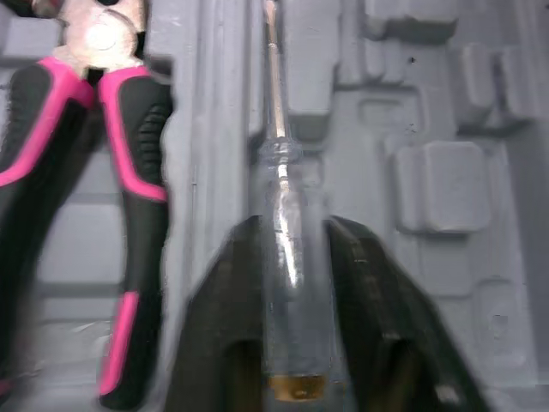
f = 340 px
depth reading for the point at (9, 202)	9.8 centimeters
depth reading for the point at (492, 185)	11.5 centimeters
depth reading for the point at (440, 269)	11.1 centimeters
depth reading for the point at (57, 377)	10.2 centimeters
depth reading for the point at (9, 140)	10.3 centimeters
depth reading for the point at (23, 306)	10.6 centimeters
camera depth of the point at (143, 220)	10.2 centimeters
